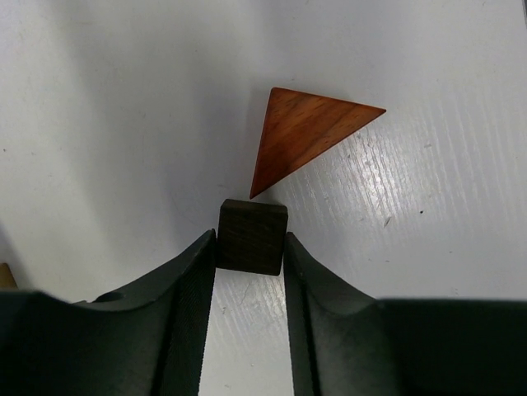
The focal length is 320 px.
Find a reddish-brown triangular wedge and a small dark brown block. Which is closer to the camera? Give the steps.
Reddish-brown triangular wedge: at (305, 124), depth: about 11.6 cm
Small dark brown block: at (251, 230), depth: about 14.0 cm
Compare the depths: 11.6 < 14.0
Answer: reddish-brown triangular wedge
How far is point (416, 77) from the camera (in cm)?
13.8
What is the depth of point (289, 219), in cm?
15.4
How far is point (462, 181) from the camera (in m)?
0.15
